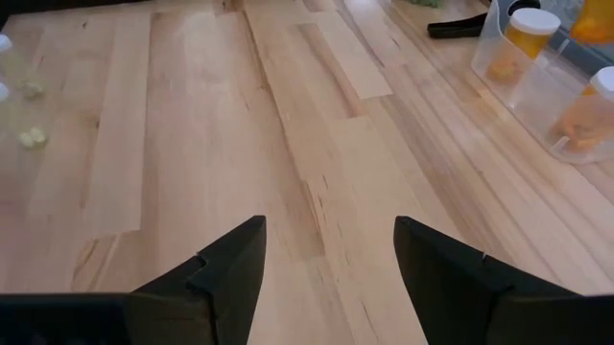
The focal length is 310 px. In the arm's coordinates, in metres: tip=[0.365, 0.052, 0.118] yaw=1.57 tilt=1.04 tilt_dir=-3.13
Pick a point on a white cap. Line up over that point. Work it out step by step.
White cap: at (535, 22)
Going straight down, the gripper lands at: (324, 321)
Offset right in the picture ≈ 0.223 m
Offset up in the picture ≈ 0.266 m
Picture right, in the arm's axes = (cos(yaw), sin(yaw)) = (cos(1.57), sin(1.57)) = (0.001, 1.000)
Picture up, in the arm's axes = (-sin(yaw), cos(yaw)) = (-1.000, 0.001)
Move = offset right × picture right + offset up × picture up = 0.223 × (0.001, 1.000) + 0.266 × (-1.000, 0.001) = (-0.266, 0.223) m
Target = tip + move = (0.365, 0.052) + (-0.266, 0.223) = (0.099, 0.275) m
Distance to move = √((-0.266)² + 0.223²) = 0.347 m
Lined up before the move (within 0.02 m)? 0.347 ≥ 0.02, so no
